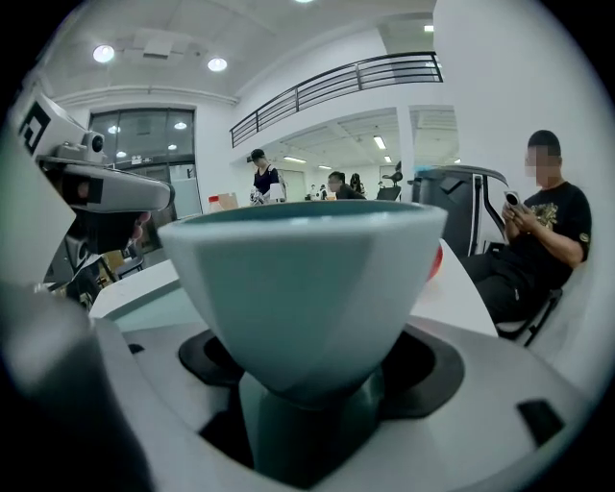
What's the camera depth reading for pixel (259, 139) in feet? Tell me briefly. Estimated at 11.5 feet.
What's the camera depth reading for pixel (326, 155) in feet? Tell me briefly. Estimated at 16.3 feet.
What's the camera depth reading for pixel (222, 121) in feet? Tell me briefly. Estimated at 12.6 feet.
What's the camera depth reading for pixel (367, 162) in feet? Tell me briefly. Estimated at 16.5 feet.
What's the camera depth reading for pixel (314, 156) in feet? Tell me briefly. Estimated at 16.5 feet.
